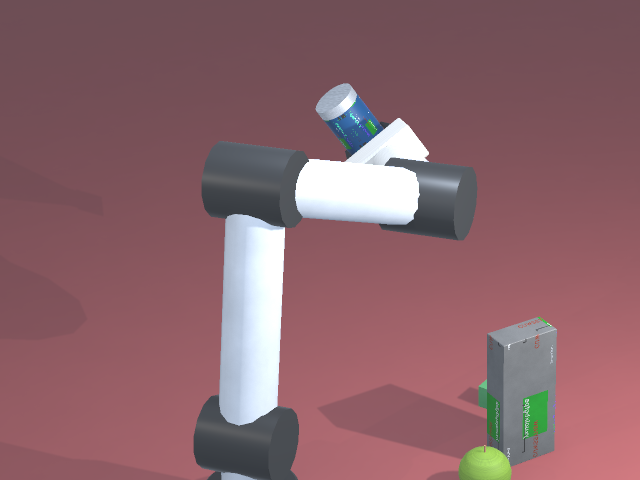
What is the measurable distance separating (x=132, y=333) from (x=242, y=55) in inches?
49.71

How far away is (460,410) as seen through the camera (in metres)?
2.35

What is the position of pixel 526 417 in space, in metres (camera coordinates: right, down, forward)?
(0.280, 0.240, 2.200)

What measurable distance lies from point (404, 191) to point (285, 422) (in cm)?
33.5

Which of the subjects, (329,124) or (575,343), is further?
(575,343)

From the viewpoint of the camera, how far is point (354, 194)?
2051 mm

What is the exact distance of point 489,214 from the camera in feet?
9.59

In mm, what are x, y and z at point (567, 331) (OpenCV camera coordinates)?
(387, 143, 2540)

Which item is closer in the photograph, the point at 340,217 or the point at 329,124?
the point at 340,217

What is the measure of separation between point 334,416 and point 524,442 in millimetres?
294

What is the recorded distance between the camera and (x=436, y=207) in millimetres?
2079

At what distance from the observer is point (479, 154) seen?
3161 millimetres

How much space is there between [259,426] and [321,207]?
0.953 feet

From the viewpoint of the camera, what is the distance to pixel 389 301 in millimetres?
2654

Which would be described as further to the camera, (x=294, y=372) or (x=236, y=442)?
(x=294, y=372)

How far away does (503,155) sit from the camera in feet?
10.34

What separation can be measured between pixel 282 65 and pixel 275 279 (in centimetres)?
166.5

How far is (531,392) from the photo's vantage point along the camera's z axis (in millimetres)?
2186

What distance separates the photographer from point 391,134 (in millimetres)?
2264

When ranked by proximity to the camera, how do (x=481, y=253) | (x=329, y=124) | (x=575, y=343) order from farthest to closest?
(x=481, y=253) > (x=575, y=343) > (x=329, y=124)

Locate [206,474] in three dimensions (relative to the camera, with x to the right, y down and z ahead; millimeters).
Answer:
(-157, 324, 2241)

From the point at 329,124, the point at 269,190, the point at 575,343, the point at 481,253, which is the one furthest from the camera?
the point at 481,253

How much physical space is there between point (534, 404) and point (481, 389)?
0.521ft
